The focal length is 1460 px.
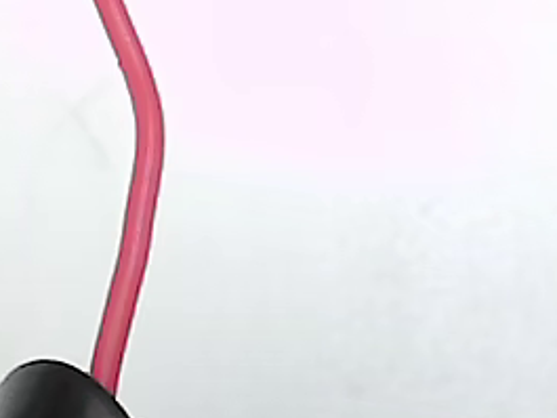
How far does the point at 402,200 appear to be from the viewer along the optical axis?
9.84 inches

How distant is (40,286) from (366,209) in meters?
0.057

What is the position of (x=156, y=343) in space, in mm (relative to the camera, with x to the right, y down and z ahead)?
(-20, 22, 241)

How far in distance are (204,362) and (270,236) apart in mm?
25

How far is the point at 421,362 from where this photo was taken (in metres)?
0.240

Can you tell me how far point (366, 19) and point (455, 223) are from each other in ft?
0.137

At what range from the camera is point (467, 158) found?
0.829 feet

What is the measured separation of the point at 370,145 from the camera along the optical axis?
25.3 cm

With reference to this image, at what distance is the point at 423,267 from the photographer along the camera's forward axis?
24.6 cm

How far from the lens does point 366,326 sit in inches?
9.53

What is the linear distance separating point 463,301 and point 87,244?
6.4 centimetres

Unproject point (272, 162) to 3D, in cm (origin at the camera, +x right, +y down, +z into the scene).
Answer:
(-0.1, -0.8, 25.2)

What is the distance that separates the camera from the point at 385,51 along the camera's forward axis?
260 mm

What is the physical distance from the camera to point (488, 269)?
246mm

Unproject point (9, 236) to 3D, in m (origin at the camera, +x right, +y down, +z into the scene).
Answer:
(-0.046, 0.005, 0.247)

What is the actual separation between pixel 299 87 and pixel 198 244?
3.4 cm

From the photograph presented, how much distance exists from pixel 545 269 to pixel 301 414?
0.160 ft

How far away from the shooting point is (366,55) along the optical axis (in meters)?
0.260
